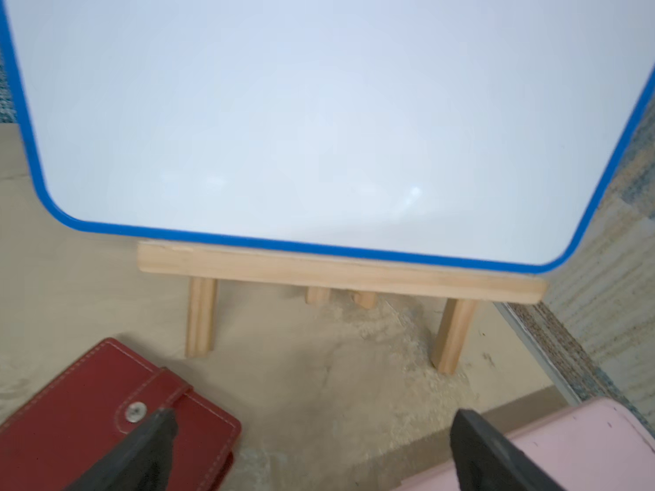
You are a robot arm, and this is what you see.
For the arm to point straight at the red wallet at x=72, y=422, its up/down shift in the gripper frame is 5.3 cm down.
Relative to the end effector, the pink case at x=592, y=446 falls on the right.
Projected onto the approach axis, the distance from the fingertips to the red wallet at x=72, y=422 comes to 3.9 cm.
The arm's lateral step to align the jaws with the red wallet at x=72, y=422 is 12.8 cm to the left.
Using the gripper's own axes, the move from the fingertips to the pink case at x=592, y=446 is 16.7 cm to the right, 8.6 cm down and 5.1 cm forward.
